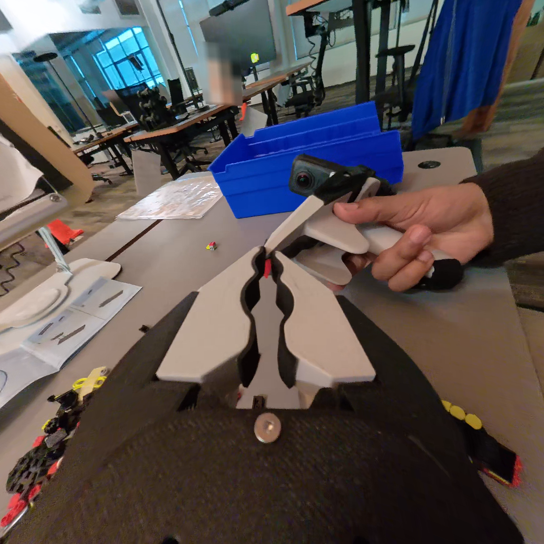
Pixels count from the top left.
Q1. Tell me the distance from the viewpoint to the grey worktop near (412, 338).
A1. 200 mm

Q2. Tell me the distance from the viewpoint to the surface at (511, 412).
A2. 150 mm

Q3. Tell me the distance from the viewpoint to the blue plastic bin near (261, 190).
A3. 386 mm

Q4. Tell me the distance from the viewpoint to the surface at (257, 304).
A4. 271 mm

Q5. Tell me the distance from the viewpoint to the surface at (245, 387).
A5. 186 mm

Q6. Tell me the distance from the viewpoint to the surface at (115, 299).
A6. 343 mm

